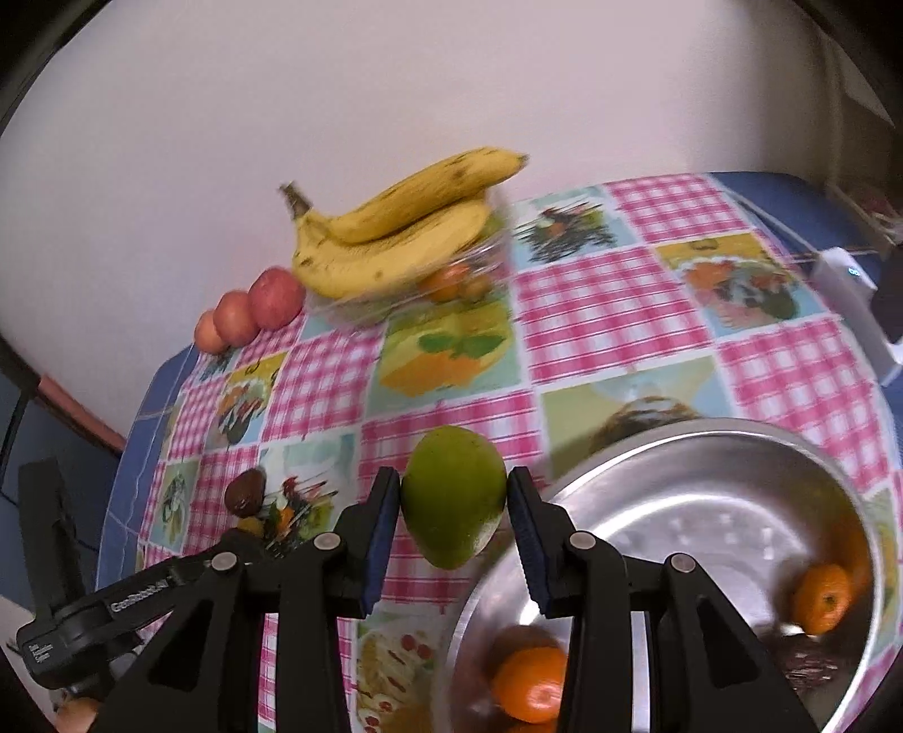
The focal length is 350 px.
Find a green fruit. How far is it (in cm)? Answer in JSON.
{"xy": [452, 487], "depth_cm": 10.7}
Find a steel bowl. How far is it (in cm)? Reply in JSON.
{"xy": [704, 510], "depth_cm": 13.3}
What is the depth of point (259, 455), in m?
0.281
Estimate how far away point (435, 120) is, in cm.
27.5
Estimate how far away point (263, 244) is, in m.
0.401
